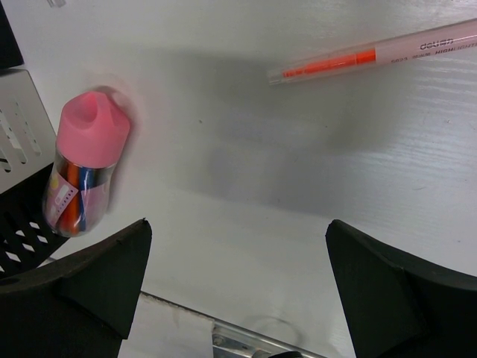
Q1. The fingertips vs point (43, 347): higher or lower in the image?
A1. higher

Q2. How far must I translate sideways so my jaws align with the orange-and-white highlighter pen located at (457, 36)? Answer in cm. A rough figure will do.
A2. right by 9

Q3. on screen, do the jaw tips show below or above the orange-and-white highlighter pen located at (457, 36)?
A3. below

